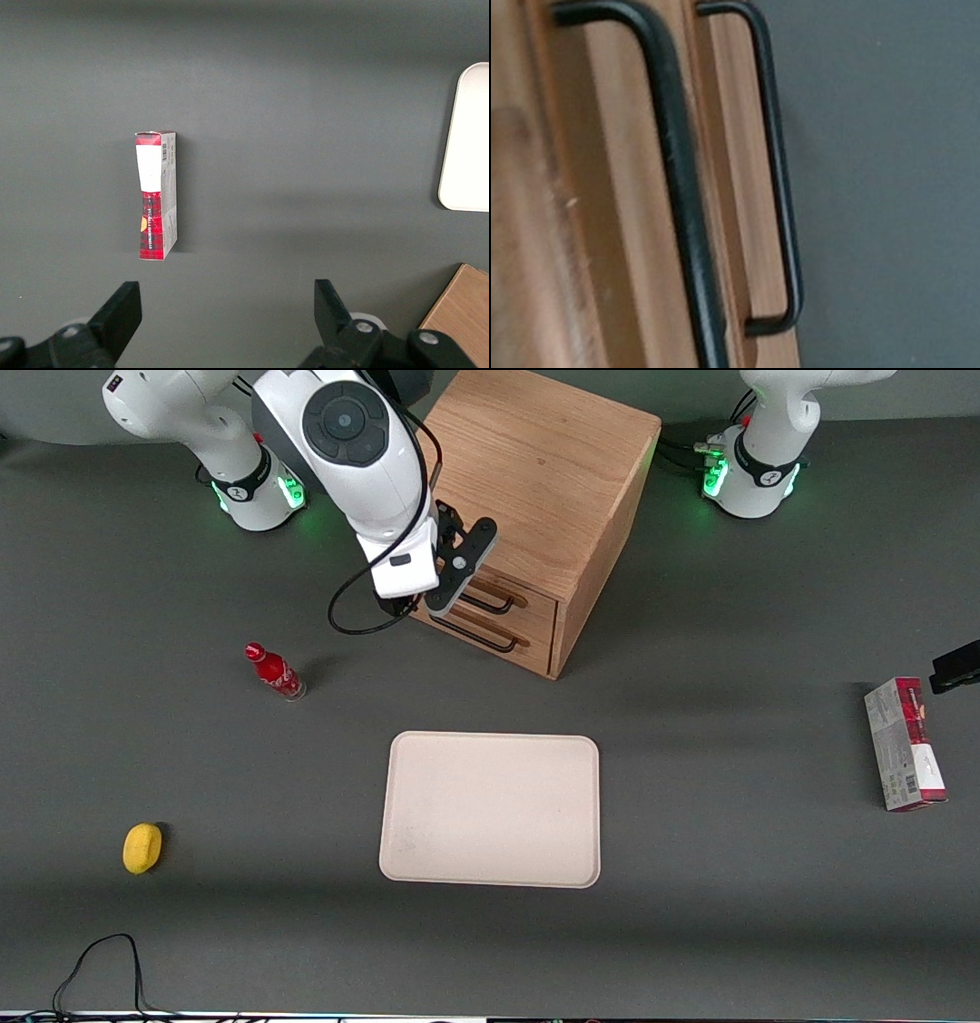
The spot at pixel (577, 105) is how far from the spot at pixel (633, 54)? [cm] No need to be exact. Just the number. 5
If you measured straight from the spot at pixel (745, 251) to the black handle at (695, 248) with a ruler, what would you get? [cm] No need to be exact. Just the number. 18
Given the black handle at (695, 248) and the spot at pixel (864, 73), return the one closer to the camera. black handle at (695, 248)
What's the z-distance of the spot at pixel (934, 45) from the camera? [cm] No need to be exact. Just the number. 45
